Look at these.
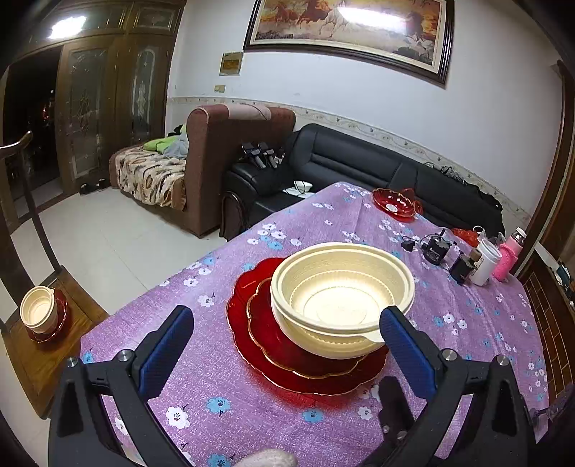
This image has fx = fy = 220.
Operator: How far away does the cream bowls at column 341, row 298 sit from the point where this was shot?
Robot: roughly 0.8 feet
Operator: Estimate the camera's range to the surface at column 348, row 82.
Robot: roughly 4.6 feet
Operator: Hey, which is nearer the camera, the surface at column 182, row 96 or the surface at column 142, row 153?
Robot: the surface at column 142, row 153
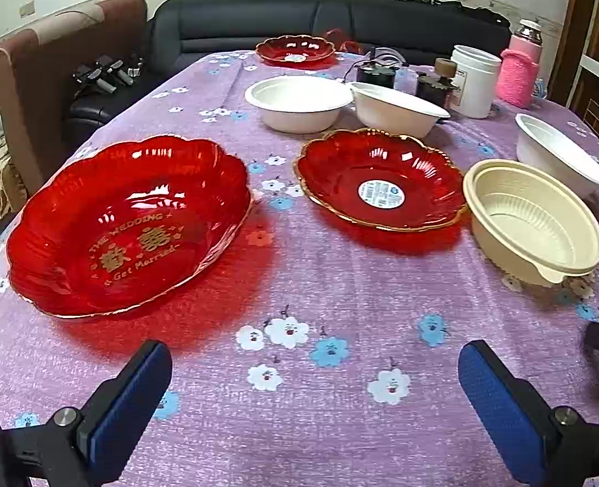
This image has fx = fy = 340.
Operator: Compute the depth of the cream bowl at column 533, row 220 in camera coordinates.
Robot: roughly 1.0 feet
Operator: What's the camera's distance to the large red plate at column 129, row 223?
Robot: roughly 0.9 feet
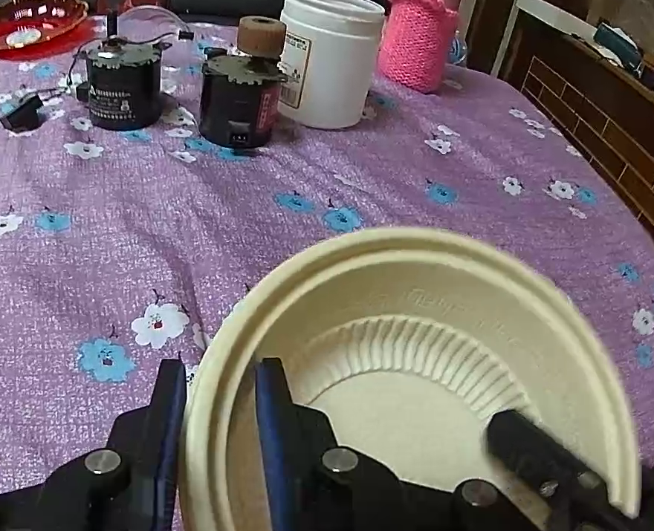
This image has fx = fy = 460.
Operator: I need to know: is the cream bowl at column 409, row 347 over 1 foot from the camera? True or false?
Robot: false
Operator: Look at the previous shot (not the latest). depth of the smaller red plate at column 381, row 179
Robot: roughly 1.1 feet
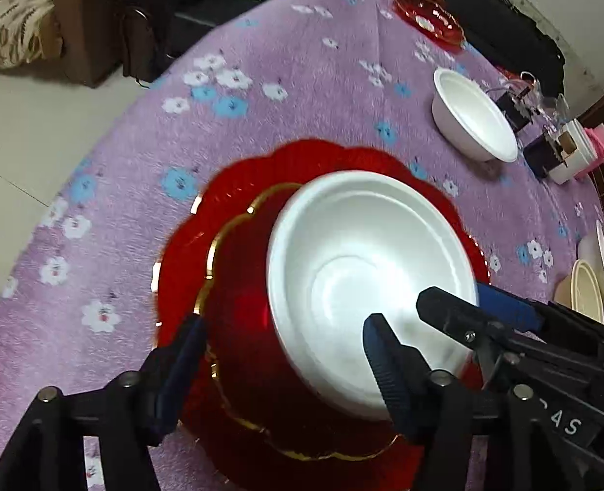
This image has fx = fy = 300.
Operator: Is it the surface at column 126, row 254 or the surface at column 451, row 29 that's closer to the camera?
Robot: the surface at column 126, row 254
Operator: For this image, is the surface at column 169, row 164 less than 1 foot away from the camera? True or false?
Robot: true
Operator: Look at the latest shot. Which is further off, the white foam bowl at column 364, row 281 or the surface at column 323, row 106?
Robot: the surface at column 323, row 106
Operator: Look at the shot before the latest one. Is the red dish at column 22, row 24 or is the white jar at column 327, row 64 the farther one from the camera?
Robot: the red dish
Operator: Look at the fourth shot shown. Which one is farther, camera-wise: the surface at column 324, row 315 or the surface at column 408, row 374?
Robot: the surface at column 324, row 315
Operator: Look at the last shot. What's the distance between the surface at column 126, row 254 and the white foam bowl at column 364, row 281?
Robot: roughly 0.4 feet
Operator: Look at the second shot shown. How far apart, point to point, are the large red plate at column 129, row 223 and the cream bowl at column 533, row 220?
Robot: roughly 1.3 feet
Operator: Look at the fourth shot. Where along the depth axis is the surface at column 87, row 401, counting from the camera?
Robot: roughly 0.2 feet
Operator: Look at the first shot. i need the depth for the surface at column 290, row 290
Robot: roughly 0.8 feet
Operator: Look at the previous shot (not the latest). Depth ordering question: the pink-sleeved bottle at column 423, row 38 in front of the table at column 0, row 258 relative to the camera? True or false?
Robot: false
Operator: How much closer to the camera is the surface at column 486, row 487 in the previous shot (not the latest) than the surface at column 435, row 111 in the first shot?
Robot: 3.6 feet
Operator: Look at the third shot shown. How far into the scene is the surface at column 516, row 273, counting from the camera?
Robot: roughly 0.5 feet
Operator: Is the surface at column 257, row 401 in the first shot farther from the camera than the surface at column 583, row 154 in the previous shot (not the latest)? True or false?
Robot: false
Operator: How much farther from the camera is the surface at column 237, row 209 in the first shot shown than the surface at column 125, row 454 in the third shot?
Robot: 4.4 feet
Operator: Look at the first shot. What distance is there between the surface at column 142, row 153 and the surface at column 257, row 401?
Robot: roughly 7.6 feet
